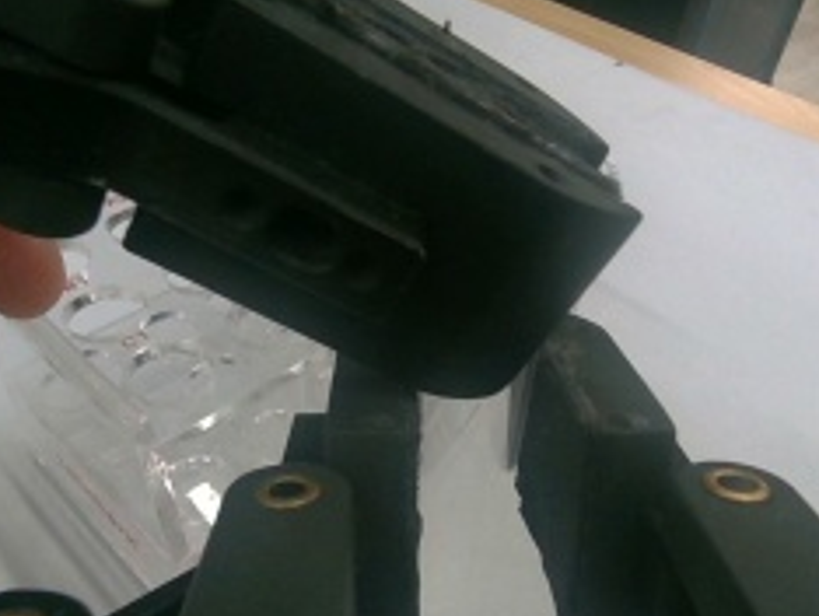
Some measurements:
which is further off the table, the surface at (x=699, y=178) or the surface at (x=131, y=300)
The surface at (x=131, y=300) is higher.

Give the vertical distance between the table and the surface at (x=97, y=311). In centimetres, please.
Its height is 6.8 centimeters.

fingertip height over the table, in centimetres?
The tips are 9.5 centimeters up.

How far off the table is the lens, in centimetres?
The camera is at 17.8 centimeters.

